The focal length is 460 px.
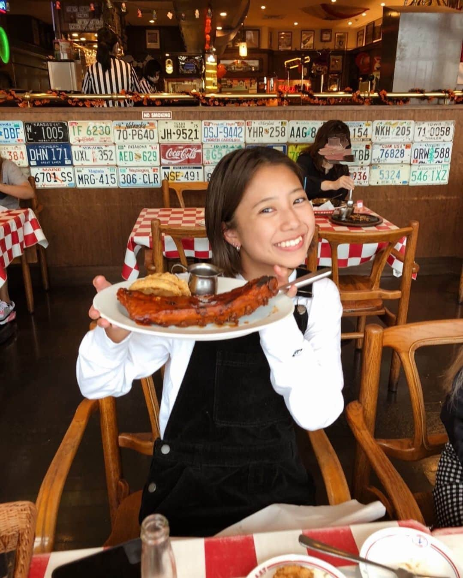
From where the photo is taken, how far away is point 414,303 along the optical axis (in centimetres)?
432

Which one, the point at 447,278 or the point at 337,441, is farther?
the point at 447,278

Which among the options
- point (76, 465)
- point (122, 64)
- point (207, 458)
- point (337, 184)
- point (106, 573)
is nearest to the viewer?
point (106, 573)

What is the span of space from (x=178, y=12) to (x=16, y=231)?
548 centimetres

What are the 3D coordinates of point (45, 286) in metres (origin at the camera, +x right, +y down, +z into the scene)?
(-1.93, -0.03, 4.74)

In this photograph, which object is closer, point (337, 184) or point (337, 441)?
point (337, 441)

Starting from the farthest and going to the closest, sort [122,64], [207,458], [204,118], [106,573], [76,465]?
[122,64] > [204,118] > [76,465] > [207,458] > [106,573]

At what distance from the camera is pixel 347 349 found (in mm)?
3518

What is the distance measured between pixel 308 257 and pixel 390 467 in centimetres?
167

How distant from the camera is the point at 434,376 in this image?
3.08 metres

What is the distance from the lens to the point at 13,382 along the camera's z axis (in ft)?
10.1

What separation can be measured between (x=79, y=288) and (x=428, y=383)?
3.48 m

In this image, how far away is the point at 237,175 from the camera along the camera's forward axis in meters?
1.42

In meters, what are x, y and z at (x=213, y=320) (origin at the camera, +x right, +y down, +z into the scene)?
(-0.04, 0.07, 1.02)

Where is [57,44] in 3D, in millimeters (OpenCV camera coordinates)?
(-2235, -3149, 5898)

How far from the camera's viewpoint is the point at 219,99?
471 cm

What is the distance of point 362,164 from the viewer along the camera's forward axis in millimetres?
4785

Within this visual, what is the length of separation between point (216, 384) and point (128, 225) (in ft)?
12.6

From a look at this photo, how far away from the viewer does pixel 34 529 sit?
722mm

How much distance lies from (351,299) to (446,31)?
162 inches

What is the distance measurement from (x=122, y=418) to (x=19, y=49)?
368 inches

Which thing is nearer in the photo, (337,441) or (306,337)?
(306,337)

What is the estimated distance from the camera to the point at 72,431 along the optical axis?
46.5 inches
